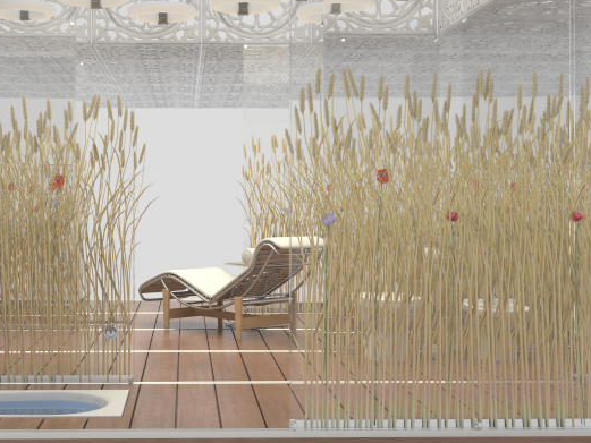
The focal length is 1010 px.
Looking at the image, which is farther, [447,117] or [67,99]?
[67,99]

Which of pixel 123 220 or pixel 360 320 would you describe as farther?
pixel 123 220

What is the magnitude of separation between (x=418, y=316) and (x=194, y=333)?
3.70m

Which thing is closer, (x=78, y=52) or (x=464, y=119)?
(x=464, y=119)

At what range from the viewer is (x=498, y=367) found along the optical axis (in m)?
4.89

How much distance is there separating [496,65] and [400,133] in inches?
21.9

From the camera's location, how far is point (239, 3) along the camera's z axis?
1013 centimetres

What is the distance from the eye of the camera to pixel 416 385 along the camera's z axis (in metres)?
4.85

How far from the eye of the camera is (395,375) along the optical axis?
4837 millimetres

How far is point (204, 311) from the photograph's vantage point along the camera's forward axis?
860cm

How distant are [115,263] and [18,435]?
4.86ft

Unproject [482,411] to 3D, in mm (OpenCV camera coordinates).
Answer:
(881, 902, 4887)

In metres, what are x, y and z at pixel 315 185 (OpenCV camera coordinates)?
(0.09, -0.17, 4.78)

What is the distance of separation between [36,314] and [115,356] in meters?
0.53

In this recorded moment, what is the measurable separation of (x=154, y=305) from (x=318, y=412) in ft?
19.1

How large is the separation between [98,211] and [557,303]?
2638mm

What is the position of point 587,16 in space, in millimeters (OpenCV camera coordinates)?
(1378, -976, 4901)

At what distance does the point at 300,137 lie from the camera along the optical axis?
4764 millimetres

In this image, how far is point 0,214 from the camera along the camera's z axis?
583 cm

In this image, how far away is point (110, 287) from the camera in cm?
591

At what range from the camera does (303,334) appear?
4.79 metres
